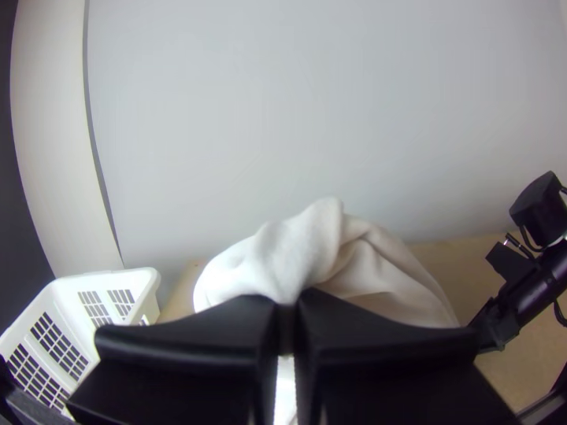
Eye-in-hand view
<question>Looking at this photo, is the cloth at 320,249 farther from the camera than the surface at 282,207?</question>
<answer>no</answer>
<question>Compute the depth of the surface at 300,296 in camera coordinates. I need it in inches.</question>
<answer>Its depth is about 3.3 inches.</answer>
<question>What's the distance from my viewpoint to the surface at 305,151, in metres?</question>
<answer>The surface at 305,151 sits about 0.695 metres away.</answer>
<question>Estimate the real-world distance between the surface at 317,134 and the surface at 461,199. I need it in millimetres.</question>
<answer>Straight line: 482 millimetres.</answer>
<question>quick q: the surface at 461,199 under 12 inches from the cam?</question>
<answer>no</answer>
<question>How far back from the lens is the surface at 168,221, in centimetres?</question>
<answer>That's 80.8 centimetres.</answer>
